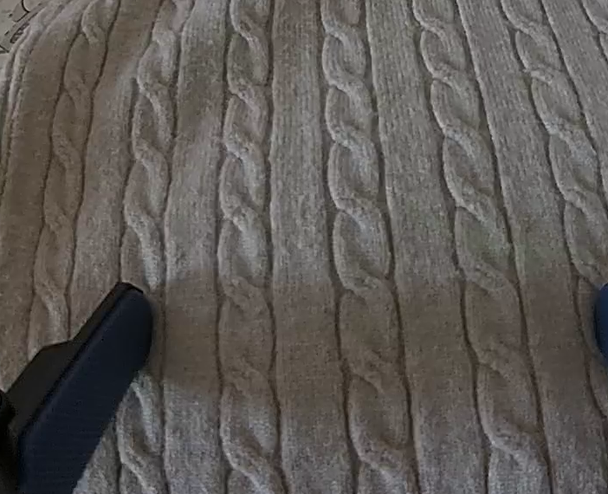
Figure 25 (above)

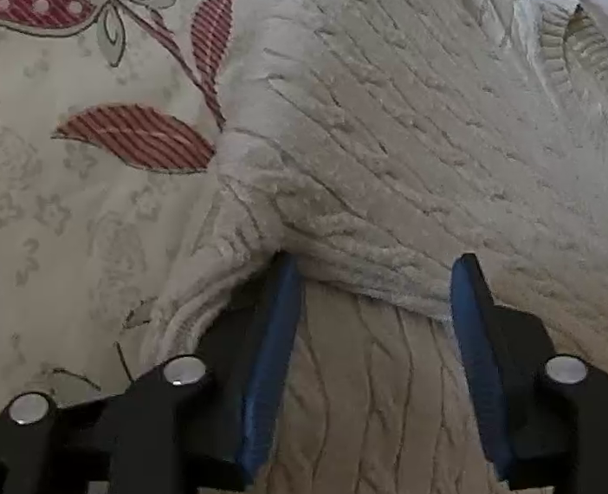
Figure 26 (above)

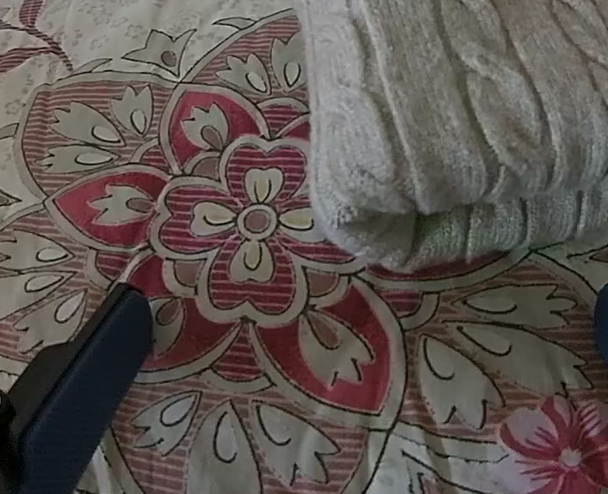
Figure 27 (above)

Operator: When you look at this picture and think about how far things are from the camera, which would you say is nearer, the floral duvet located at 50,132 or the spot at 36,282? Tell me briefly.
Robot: The spot at 36,282 is the nearer one.
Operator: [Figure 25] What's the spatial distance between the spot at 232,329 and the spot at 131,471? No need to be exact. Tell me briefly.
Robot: Looks like 4 cm.
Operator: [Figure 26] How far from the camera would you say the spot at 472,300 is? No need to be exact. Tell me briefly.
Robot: Its depth is about 10 cm.
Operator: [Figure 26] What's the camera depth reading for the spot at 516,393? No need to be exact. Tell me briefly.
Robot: 8 cm from the camera.
